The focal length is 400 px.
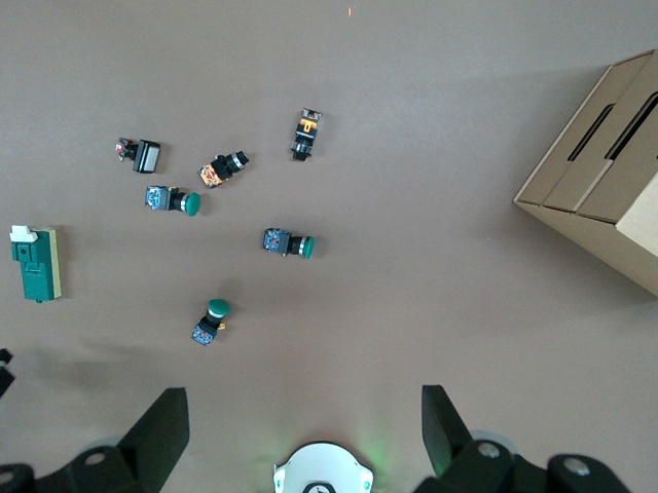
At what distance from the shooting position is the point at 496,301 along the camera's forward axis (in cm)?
68.1

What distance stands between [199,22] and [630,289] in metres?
0.824

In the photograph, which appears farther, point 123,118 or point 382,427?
point 382,427

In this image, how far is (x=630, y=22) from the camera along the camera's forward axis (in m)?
0.582

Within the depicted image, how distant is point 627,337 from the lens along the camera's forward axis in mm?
687

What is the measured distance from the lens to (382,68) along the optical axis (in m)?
0.608

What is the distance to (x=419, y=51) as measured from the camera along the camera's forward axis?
0.601m

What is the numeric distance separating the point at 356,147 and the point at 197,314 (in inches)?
15.73

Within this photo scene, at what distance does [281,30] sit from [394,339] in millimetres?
537

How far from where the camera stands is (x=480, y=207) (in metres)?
0.649

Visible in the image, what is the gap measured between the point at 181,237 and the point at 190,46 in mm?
304

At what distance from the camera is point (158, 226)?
672 millimetres

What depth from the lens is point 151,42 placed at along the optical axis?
61.0 centimetres

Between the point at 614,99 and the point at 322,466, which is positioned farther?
the point at 322,466

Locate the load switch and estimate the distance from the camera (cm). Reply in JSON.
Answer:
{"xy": [35, 263], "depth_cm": 64.8}

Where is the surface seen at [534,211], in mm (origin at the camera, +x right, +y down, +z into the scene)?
(308, -56, 602)

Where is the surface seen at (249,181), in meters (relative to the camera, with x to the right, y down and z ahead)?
(-0.134, -0.109, 0.651)

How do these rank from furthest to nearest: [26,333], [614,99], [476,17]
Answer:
[26,333] > [476,17] > [614,99]
